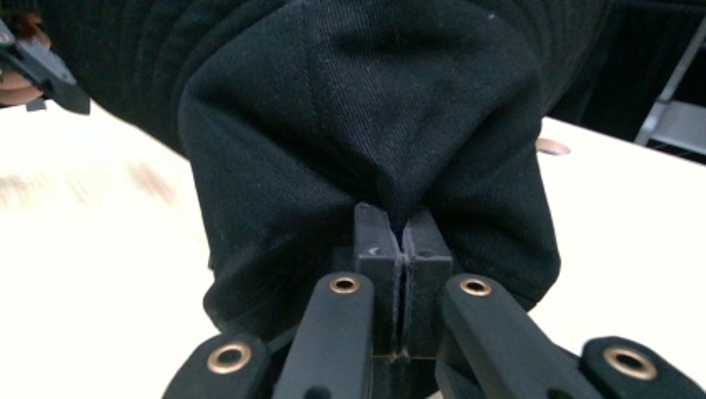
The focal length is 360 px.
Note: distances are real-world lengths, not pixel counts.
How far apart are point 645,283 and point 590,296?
4.9cm

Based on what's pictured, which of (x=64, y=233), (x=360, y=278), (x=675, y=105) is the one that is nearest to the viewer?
(x=360, y=278)

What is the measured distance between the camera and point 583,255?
0.288 m

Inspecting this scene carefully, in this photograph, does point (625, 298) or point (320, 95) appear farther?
point (625, 298)

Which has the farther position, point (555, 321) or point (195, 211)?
point (195, 211)

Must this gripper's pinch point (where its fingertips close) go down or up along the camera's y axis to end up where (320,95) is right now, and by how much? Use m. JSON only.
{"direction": "up", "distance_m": 0.030}

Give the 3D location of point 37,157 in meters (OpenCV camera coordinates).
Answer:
(-0.345, -0.046, 0.393)

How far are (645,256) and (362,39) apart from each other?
1.053ft

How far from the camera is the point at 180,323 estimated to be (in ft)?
0.754

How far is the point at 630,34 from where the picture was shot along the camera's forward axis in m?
1.170

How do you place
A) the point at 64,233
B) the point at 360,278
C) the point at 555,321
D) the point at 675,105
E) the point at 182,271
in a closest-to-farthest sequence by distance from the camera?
the point at 360,278 → the point at 555,321 → the point at 182,271 → the point at 64,233 → the point at 675,105

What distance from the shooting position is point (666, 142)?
1.271m

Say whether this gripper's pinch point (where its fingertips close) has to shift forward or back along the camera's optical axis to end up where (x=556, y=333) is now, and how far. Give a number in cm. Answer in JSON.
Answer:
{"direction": "forward", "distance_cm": 11.9}

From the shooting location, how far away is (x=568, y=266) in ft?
0.913

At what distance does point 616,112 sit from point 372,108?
157.2 centimetres

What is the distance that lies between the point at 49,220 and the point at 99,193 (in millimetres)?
45

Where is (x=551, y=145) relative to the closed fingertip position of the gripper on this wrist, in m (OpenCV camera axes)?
(0.234, -0.072, 0.325)

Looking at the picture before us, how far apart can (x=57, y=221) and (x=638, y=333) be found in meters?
0.447

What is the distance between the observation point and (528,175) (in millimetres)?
92

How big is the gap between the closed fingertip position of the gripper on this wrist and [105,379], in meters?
0.195

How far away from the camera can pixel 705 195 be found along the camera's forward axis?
0.355 meters

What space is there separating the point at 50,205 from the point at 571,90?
1.596m

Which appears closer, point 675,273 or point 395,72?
point 395,72

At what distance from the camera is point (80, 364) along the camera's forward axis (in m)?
0.207

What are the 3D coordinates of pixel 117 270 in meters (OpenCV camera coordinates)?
(-0.173, 0.052, 0.264)

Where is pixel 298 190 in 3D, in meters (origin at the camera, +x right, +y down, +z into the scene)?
(-0.013, -0.002, 0.091)

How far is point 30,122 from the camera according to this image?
463mm
